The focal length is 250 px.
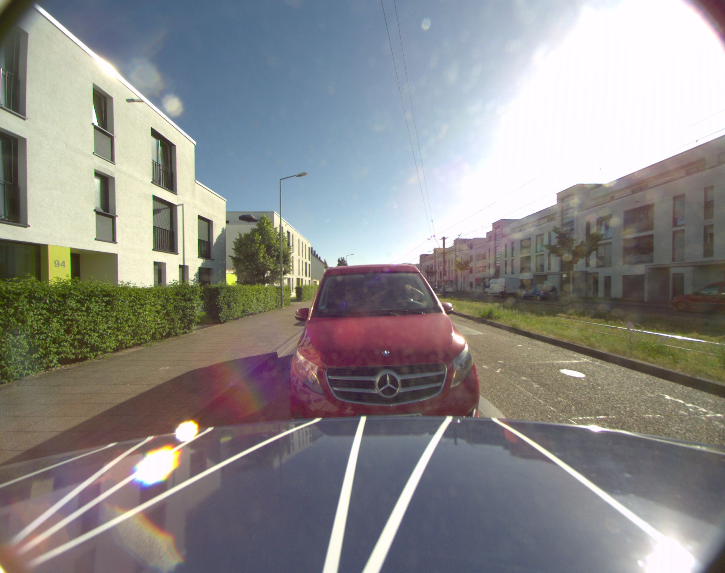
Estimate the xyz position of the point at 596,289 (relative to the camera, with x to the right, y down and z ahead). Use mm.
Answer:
(26369, 25, 28896)

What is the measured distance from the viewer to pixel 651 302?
19706 millimetres

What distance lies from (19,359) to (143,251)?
792 cm

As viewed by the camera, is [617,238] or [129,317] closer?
[129,317]

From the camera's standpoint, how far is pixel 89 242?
8291mm

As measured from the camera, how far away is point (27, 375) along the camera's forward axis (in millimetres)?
4020

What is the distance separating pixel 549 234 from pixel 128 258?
4210 cm

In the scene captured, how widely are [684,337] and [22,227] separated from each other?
1900 cm

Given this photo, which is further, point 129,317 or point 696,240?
point 696,240

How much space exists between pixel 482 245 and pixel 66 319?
2516 inches

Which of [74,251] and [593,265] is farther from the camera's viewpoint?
[593,265]

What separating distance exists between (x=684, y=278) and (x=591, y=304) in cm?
694

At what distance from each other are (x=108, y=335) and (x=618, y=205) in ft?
122

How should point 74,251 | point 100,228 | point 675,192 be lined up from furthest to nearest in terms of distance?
point 675,192, point 100,228, point 74,251

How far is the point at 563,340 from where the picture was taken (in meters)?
6.21

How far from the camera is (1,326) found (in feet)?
12.0

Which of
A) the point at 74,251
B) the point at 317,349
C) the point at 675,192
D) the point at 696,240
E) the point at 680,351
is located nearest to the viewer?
the point at 317,349

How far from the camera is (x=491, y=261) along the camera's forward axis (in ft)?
161

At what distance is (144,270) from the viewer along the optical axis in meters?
10.4

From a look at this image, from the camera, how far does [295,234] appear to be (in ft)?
112

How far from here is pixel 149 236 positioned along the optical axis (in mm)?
10608

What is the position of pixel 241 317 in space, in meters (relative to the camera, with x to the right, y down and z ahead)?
(-5.52, 1.26, 11.44)

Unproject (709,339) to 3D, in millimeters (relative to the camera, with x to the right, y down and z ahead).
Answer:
(10183, 1481, 7511)
